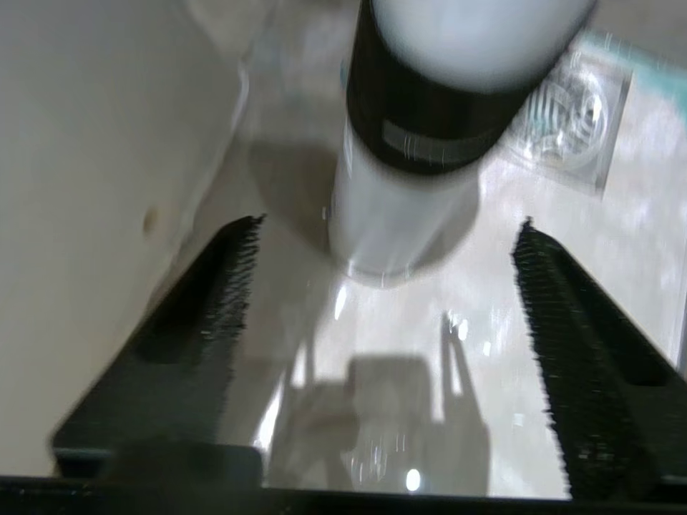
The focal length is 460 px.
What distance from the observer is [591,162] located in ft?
1.09

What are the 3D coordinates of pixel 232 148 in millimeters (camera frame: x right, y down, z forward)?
(-77, -76, 318)

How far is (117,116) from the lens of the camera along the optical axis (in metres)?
0.20

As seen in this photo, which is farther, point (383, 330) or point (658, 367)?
point (383, 330)

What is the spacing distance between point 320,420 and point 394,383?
49mm

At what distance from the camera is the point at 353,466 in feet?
0.85

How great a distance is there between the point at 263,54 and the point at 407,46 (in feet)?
0.87

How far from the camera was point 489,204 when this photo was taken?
0.32 meters

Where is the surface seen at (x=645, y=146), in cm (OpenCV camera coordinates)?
(22.5, -8.3, 34.0)

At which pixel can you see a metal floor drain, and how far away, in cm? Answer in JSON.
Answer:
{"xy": [565, 118], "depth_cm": 34.3}

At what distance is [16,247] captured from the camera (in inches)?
6.69

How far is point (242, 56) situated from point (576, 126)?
25.4cm

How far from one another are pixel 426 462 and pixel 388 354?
65 millimetres

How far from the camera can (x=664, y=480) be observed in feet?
0.20

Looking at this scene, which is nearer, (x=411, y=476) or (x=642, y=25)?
(x=411, y=476)

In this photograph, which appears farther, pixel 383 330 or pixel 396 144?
pixel 383 330

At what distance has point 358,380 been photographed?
275 millimetres

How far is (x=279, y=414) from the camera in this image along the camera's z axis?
0.27 m
